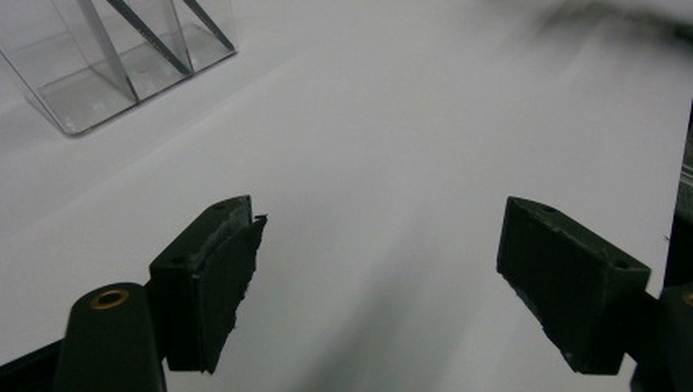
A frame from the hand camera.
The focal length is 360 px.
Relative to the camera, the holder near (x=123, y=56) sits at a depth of 199 millimetres.
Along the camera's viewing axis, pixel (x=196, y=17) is 220 millimetres out.
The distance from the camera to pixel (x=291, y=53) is 272 millimetres.
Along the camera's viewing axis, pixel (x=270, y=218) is 183 millimetres out.
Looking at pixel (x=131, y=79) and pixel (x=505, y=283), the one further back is pixel (x=131, y=79).
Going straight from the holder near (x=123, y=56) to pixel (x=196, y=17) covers 51 millimetres.
